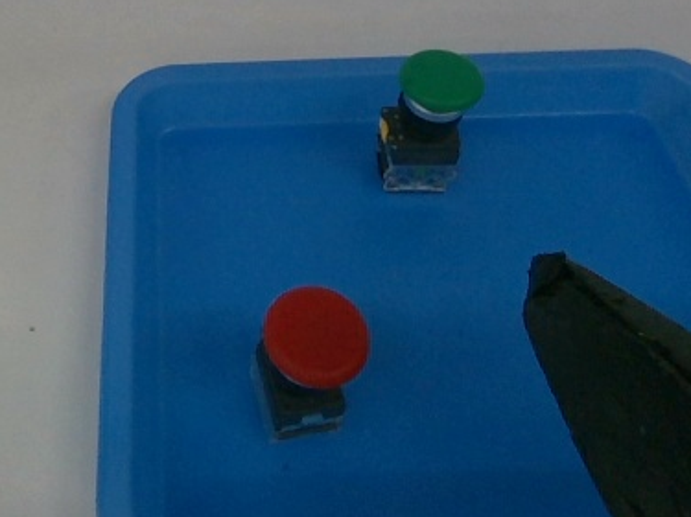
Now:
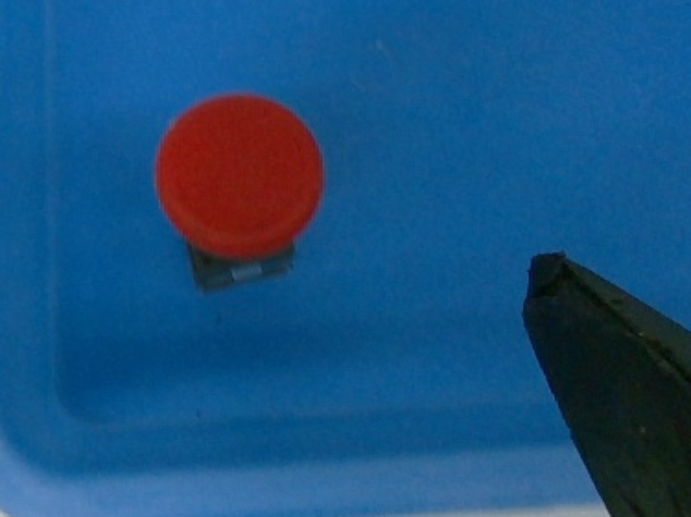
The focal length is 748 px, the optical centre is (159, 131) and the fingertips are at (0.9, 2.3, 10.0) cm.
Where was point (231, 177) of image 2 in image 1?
[312, 335]
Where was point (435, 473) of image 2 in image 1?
out of view
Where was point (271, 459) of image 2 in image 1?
out of view
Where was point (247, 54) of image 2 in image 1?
[304, 273]
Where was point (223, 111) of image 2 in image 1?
[306, 294]
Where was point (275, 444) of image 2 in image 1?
out of view
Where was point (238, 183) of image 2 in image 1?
[317, 339]
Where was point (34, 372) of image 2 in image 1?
[152, 495]
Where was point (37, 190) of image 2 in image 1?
[154, 362]
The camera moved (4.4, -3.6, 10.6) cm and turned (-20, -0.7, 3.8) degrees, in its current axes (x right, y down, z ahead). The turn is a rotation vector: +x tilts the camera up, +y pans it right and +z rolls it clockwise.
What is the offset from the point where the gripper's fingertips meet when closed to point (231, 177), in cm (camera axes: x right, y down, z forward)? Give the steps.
In image 1: (312, 335)
Lens distortion: small
With the camera's turn undone = (312, 335) rotated by (20, 0.7, -3.8) degrees = (321, 59)
Parallax in y = 59 - 177 = -118 px
Pixels from centre = 59 - 131 = -72 px
Depth = (focal length * move down - pixels from centre * move ahead) / parallax = (748 * (-3.6) - (-72) * 10.6) / (-118) = (-2692.8 - (-763.2)) / (-118) = -1929.6 / (-118) = 16.4 cm
Right of the camera = (x - centre x) * depth / focal length = (231 - 159) * 16.4 / 748 = 1.6 cm
Down from the camera = (y - centre y) * depth / focal length = (177 - 131) * 16.4 / 748 = 1.0 cm
Offset = (right, down, depth) - fingertips = (1.6, 1.0, 16.4) - (0.9, 2.3, 10.0) = (0.7, -1.3, 6.4) cm
Between the fingers? no
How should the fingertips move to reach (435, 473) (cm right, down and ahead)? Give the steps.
In image 1: out of view, so can't triangulate
Estimated depth ~ 18.4 cm
Right of the camera = (x - centre x) * depth / focal length = (435 - 159) * 18.4 / 748 = 6.8 cm
Down from the camera = (y - centre y) * depth / focal length = (473 - 131) * 18.4 / 748 = 8.4 cm
Offset = (right, down, depth) - fingertips = (6.8, 8.4, 18.4) - (0.9, 2.3, 10.0) = (5.9, 6.1, 8.4) cm
Between the fingers? no
